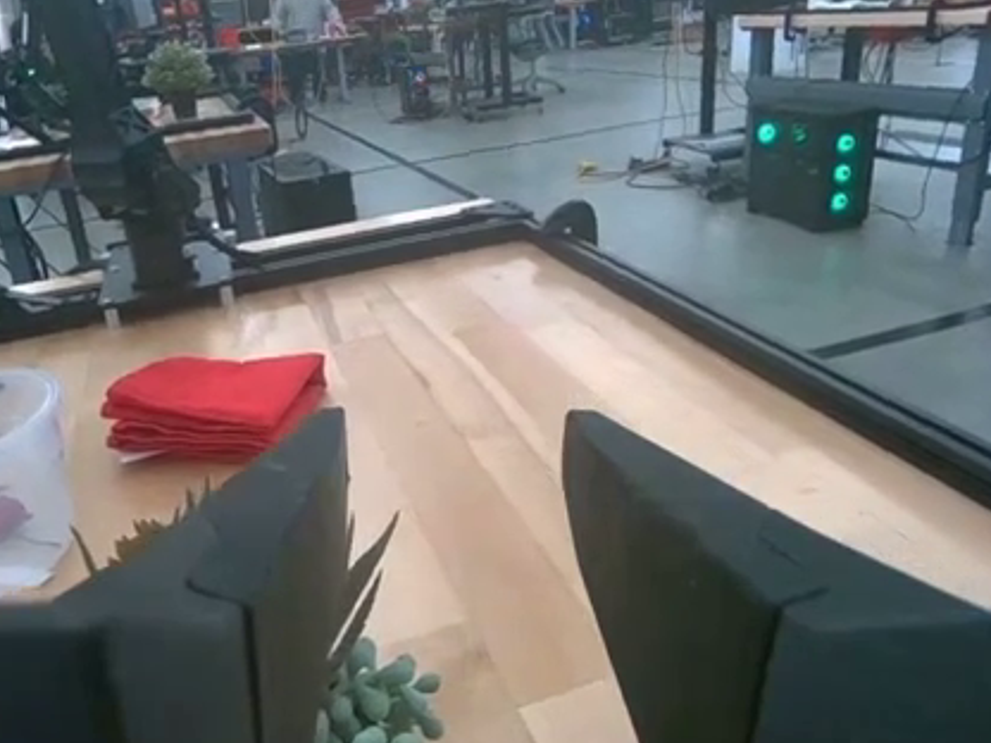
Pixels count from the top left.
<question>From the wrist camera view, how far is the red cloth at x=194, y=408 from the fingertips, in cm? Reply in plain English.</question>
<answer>My estimate: 39.6 centimeters.</answer>
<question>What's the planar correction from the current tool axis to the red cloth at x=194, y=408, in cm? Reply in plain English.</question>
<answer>Move the gripper 13.5 centimeters left and 16.1 centimeters down.</answer>
